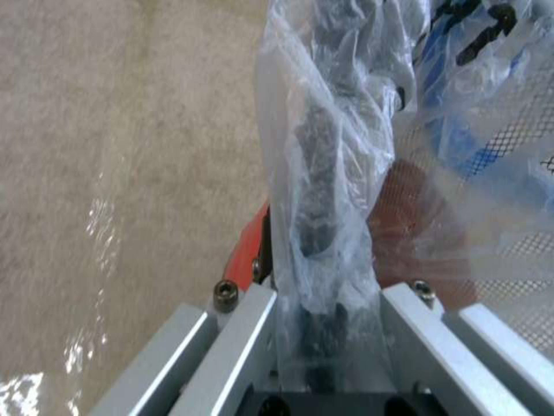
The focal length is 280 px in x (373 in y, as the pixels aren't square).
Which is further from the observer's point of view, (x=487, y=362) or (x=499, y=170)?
(x=499, y=170)

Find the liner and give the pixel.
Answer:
(323, 173)

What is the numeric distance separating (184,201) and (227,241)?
0.085 m

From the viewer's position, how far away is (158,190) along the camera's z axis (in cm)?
44.9

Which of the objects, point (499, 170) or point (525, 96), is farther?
point (499, 170)

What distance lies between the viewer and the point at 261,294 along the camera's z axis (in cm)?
8.6

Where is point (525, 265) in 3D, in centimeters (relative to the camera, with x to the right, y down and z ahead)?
(15.5, 2.8, 17.5)

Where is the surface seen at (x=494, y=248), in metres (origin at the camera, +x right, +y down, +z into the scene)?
(0.143, 0.021, 0.184)

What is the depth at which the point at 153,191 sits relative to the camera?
0.446 metres

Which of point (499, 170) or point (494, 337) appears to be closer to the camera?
point (494, 337)

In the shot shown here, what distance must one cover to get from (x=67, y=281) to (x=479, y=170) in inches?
17.34

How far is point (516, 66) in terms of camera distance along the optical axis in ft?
0.469

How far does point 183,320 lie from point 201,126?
485 mm

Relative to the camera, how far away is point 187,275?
0.421 m

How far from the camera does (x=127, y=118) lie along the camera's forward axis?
1.548 feet

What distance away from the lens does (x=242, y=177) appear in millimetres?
527

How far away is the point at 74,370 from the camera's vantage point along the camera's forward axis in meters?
0.329

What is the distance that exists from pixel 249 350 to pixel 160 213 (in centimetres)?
40.9
